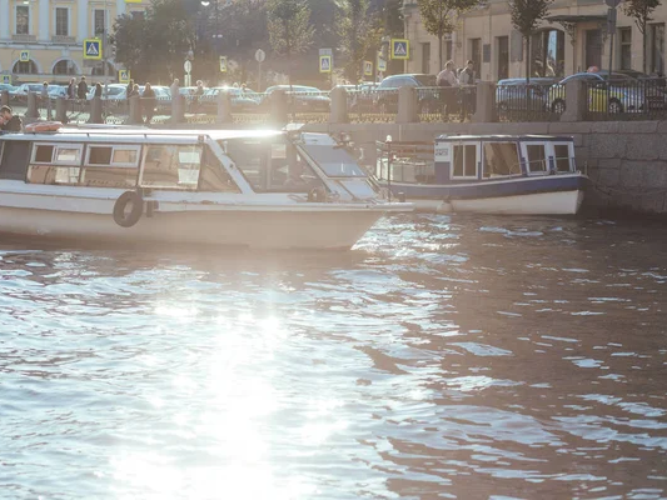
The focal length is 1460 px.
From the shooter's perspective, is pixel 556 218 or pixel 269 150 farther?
pixel 556 218

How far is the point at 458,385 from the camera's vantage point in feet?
38.4

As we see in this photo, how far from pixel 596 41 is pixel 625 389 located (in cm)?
4409

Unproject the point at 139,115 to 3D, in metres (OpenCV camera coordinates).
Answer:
(-6.36, -4.41, 47.98)

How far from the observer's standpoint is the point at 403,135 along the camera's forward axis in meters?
36.5

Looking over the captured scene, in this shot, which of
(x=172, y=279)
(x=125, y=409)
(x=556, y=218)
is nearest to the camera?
(x=125, y=409)

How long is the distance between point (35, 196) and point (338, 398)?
1225cm

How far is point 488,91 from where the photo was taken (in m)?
34.1

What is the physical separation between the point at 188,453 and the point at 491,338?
17.3 feet

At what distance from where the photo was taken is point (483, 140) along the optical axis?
2976 cm

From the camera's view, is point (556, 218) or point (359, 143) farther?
point (359, 143)

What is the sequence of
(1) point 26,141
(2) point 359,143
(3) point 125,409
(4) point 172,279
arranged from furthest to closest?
(2) point 359,143, (1) point 26,141, (4) point 172,279, (3) point 125,409

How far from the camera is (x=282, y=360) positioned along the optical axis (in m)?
12.7

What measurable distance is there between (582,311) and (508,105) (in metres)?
18.6

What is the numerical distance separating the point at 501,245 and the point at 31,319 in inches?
400

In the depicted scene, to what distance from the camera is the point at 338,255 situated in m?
20.8

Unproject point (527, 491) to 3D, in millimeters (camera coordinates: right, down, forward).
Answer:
(1158, 1446, 8752)

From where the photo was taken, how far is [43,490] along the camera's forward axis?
28.6 feet

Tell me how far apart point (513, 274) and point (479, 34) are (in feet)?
143

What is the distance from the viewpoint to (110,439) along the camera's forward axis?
9.84 metres

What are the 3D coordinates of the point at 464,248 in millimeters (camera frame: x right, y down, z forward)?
(2063, -29, 23002)

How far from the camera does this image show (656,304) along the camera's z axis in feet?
55.2

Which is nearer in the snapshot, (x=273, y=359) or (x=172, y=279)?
(x=273, y=359)
